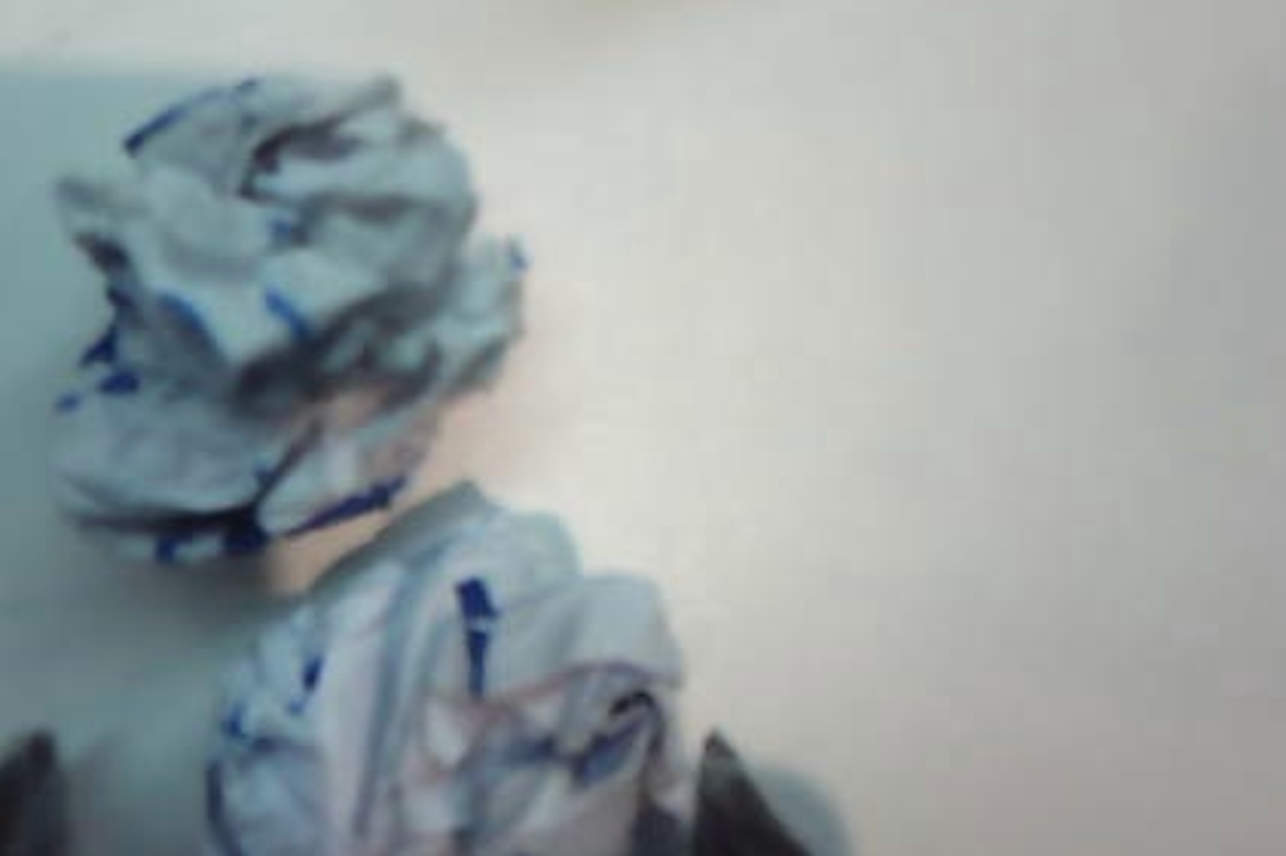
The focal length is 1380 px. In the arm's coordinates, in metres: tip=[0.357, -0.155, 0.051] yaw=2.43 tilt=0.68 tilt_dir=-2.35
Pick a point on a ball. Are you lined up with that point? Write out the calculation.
Ball: pixel (453, 771)
Spot straight below the gripper: (376, 791)
Error right in the picture ≈ 0.006 m
Error up in the picture ≈ 0.002 m
Picture right, in the arm's axes = (cos(yaw), sin(yaw)) = (cos(2.43), sin(2.43)) = (-0.757, 0.653)
Picture up, in the arm's axes = (-sin(yaw), cos(yaw)) = (-0.653, -0.757)
Move = error right × picture right + error up × picture up = 0.006 × (-0.757, 0.653) + 0.002 × (-0.653, -0.757) = (-0.006, 0.002) m
Goal = tip + move = (0.357, -0.155) + (-0.006, 0.002) = (0.351, -0.153) m
Distance to move = √((-0.006)² + 0.002²) = 0.006 m
Lined up (within 0.02 m)? 0.006 < 0.02, so yes
